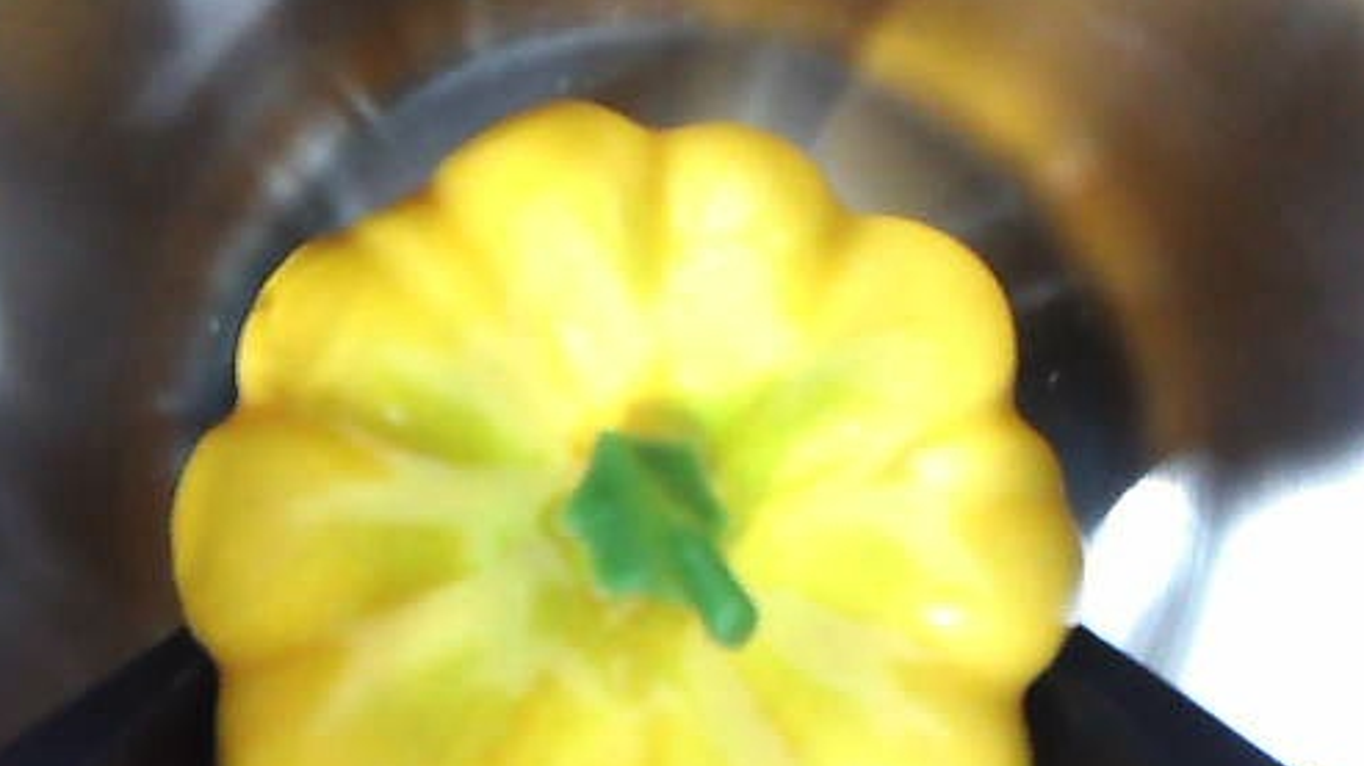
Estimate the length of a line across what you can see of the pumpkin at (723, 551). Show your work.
True span ≈ 7.1 cm
Edge pixels: (175, 551), (1077, 551)
Span in the image = 1077 − 175 = 902 px
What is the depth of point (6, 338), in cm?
13.2
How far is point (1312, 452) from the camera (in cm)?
13.7
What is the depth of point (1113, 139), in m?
0.142
